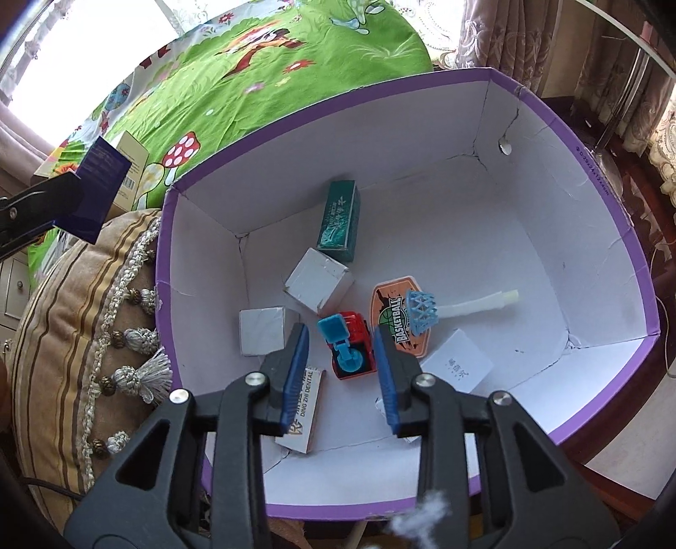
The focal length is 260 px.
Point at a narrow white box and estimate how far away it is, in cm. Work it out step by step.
Pixel: (320, 281)
Edge pixels: (305, 305), (335, 260)
Span in pixels = √((335 − 305)² + (305 − 260)²) = 54 px
Real span ≈ 4.3 cm
Distance = focal length × real span / span in pixels = 260 × 4.3 / 54 = 20.7 cm
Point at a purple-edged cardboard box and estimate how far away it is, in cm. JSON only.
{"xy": [459, 214], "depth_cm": 23.0}
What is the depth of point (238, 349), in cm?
20.5
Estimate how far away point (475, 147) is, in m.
0.237
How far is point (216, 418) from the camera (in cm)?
6.4
